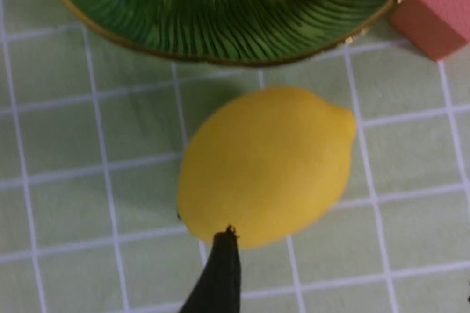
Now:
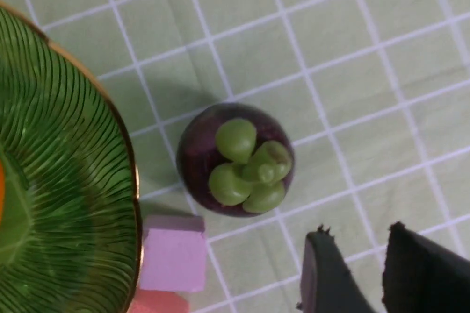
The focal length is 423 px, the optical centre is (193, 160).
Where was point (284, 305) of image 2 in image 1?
out of view
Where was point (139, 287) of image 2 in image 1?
out of view
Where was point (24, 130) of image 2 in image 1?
out of view
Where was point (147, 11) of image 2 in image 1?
out of view
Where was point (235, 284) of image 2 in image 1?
out of view
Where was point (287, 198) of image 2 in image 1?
out of view
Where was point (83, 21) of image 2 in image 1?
out of view
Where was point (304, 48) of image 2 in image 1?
out of view
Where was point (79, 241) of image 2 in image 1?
out of view
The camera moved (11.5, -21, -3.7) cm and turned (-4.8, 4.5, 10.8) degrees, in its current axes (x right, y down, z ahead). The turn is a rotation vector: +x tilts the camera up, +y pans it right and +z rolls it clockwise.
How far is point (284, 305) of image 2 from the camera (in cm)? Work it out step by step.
Same point in image 1: out of view, so can't triangulate
Depth by eye ≈ 26.6 cm
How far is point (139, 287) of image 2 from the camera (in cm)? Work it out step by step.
Same point in image 1: out of view, so can't triangulate
Depth by eye ≈ 23.5 cm
